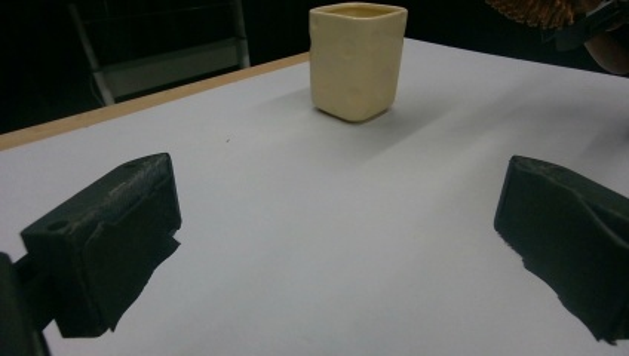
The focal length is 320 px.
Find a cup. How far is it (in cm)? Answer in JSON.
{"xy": [356, 28], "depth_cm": 29.9}
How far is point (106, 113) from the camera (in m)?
0.425
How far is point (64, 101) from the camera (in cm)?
140.8
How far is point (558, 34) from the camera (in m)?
0.266
